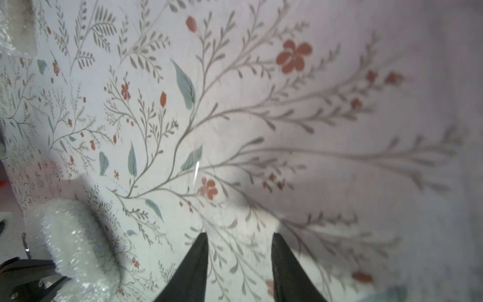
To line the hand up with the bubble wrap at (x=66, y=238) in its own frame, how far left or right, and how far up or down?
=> 19.9 cm to the left, 8.4 cm down.
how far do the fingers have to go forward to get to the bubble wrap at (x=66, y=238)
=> Approximately 6.5 cm.
